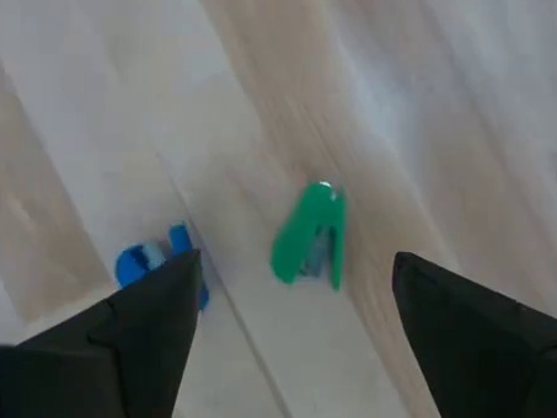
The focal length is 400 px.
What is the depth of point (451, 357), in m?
0.078
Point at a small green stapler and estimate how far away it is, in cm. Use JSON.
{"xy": [309, 236], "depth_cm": 14.5}
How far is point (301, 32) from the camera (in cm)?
15.4
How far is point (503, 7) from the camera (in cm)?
14.8
